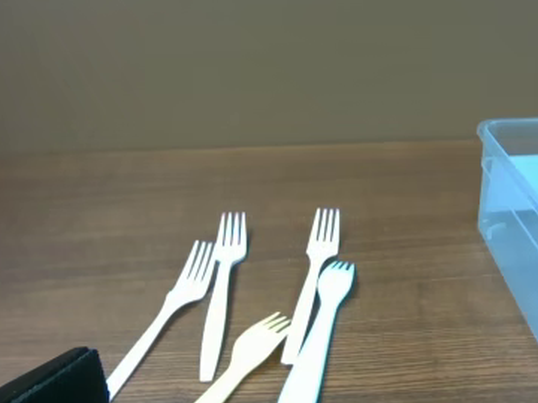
What's the horizontal offset of the white plastic fork seen at column 189, row 290 from the tool tip in this view? Report lengths in m. Digits only. Count right as positive.
-0.116

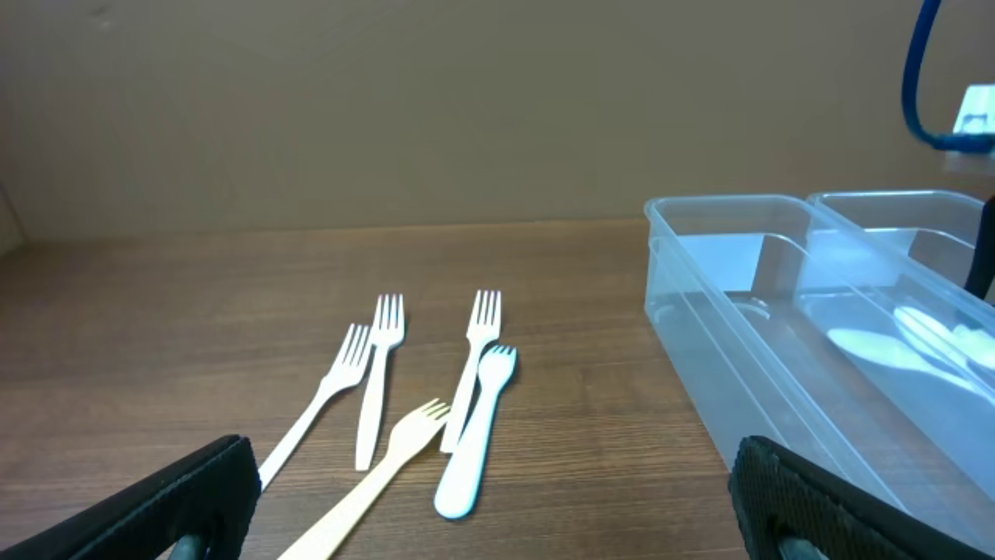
What's the horizontal offset of the white plastic fork seen at column 344, row 378 from the tool tip in this view? Report lengths in m. Digits only. Count right as positive.
-0.115

